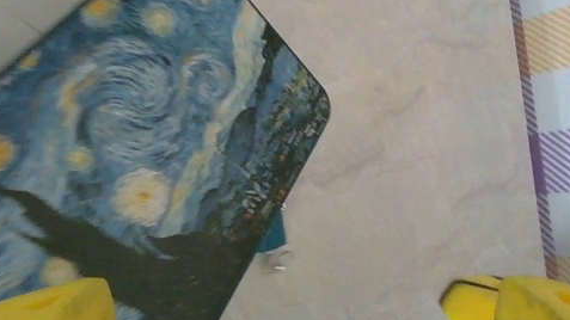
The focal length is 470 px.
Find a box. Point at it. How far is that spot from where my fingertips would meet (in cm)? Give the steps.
Where the fingertips would meet: pixel (304, 301), depth ~ 9.3 cm
Box: pixel (129, 183), depth ~ 18.4 cm
Ahead = object depth - fingertip depth = 18.4 - 9.3 = 9.1 cm
Right of the fingertips ~ -6.8 cm
Down from the fingertips ~ -1.2 cm
Total distance = sqrt(ahead**2 + right**2 + down**2) = sqrt(9.1**2 + (-6.8)**2 + (-1.2)**2) = 11.4 cm
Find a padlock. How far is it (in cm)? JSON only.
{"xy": [274, 246], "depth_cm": 30.9}
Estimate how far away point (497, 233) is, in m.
0.53
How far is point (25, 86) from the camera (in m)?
0.16
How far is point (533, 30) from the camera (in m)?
0.70
